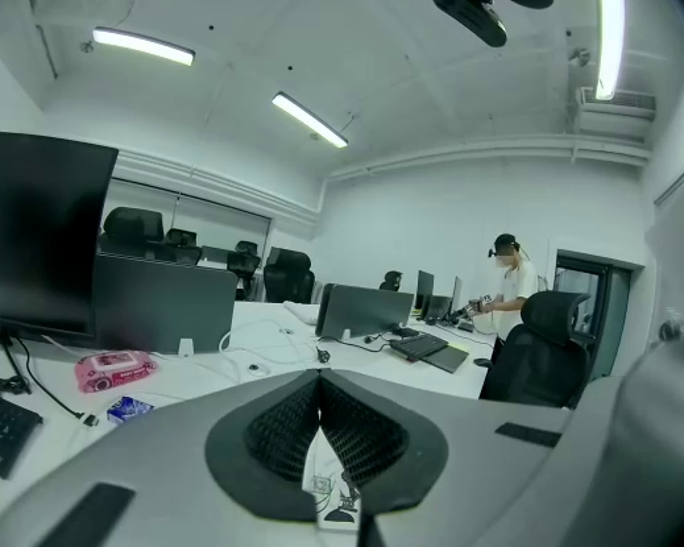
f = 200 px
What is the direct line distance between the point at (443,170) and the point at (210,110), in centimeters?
Around 366 centimeters.

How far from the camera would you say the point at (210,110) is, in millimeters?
Maybe 2140 millimeters.

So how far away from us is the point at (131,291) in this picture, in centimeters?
Roughly 31 centimeters.

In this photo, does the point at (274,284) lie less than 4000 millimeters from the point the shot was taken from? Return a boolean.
True

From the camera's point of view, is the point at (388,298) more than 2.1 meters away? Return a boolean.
False

